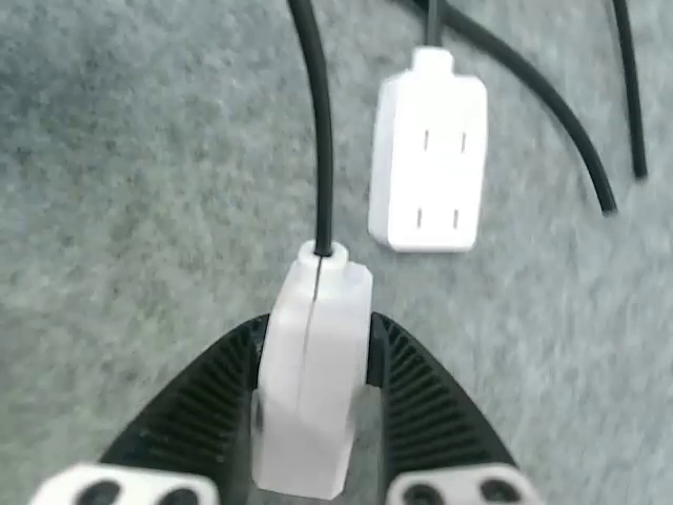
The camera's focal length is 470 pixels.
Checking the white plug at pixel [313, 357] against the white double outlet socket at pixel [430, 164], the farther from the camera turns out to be the white double outlet socket.
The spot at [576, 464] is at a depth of 20.8 centimetres.
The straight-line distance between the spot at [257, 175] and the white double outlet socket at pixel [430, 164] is 5.1 centimetres.
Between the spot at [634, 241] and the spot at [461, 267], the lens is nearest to the spot at [461, 267].
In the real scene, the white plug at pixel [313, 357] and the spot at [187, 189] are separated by 6.1 centimetres, point to point.
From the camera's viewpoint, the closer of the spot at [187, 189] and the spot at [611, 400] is the spot at [187, 189].
